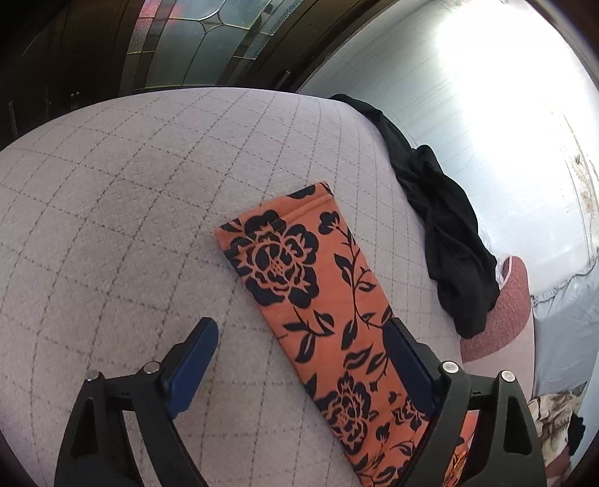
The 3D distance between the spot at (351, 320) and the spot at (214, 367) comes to 11.2 centimetres.
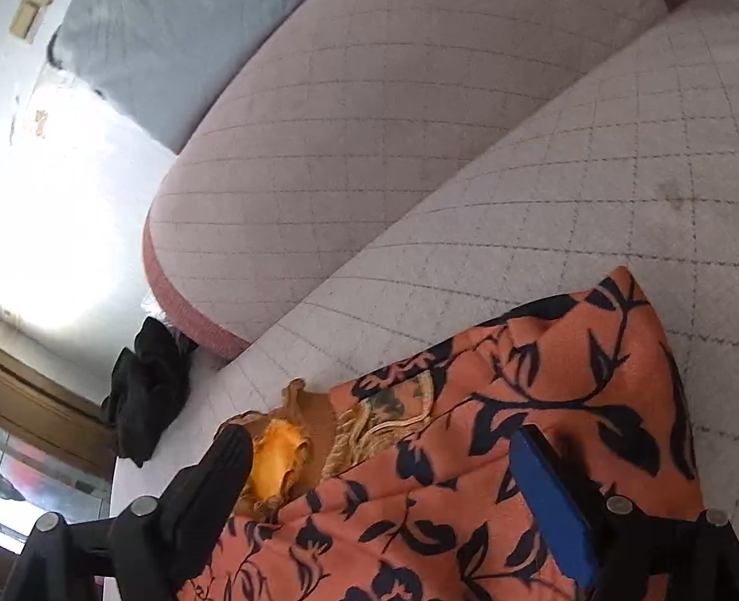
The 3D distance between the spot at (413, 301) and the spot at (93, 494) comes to 125.2 centimetres.
